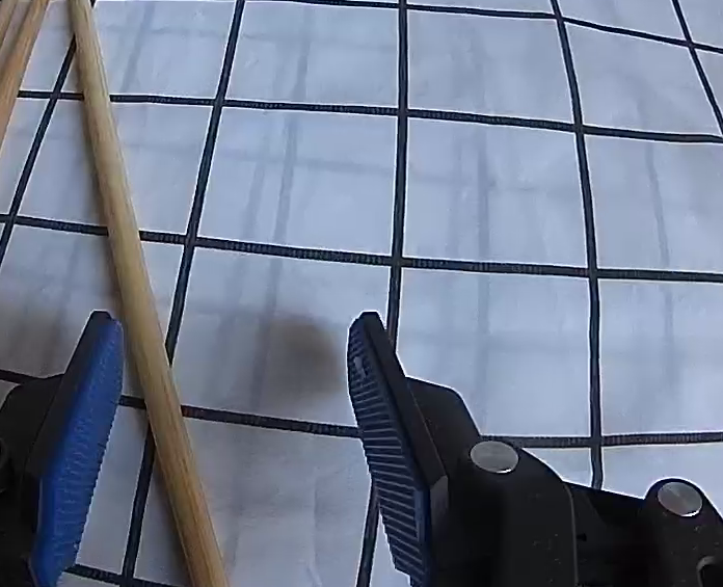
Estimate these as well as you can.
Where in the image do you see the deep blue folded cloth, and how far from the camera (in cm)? I can't spot any deep blue folded cloth.
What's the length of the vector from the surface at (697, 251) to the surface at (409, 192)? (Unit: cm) They're about 7.6 centimetres apart.
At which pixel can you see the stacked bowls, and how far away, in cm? No stacked bowls in view, so I can't say.
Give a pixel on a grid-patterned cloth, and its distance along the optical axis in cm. (491, 100), 15.9 centimetres
